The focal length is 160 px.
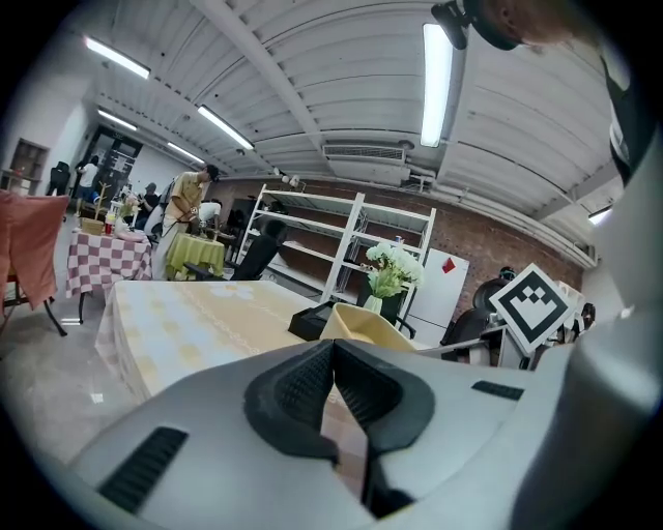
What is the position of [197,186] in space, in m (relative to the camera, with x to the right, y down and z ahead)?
(-1.608, -0.939, 1.428)

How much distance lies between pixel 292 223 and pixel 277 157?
1.92 metres

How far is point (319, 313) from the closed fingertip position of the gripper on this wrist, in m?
0.43

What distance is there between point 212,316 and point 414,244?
2525 mm

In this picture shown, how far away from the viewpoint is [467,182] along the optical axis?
72.86 inches

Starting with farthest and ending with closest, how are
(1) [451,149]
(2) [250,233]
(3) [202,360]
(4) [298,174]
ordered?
1. (4) [298,174]
2. (2) [250,233]
3. (1) [451,149]
4. (3) [202,360]

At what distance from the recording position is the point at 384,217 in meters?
2.17

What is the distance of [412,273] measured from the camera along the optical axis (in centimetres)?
38.8

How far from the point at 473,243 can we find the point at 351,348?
2.91 m

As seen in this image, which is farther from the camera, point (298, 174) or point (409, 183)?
point (298, 174)

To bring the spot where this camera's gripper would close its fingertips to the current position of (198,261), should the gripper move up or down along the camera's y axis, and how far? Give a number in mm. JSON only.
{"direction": "up", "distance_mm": 87}

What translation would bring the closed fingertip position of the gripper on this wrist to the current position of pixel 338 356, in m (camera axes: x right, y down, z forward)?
(-0.003, 0.007, -0.016)

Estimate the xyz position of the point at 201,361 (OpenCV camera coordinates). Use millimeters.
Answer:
(-183, 138, 161)

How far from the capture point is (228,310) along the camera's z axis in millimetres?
333

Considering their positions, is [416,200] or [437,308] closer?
[437,308]

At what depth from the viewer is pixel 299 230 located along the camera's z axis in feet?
9.91

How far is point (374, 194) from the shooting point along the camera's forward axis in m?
2.58

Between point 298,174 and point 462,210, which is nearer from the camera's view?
point 462,210

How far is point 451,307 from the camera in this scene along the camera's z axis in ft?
4.94

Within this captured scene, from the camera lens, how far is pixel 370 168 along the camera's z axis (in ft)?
7.06

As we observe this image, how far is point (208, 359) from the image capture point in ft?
0.57

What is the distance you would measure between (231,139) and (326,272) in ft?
11.96

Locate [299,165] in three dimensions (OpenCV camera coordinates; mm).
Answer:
(-726, -2336, 3269)

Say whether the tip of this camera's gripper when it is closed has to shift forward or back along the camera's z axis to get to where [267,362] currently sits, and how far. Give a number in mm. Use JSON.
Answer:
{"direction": "back", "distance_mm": 36}

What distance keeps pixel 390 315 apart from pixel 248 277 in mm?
1368

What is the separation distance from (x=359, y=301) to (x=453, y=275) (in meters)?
1.15

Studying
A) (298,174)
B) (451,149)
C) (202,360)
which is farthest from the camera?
(298,174)
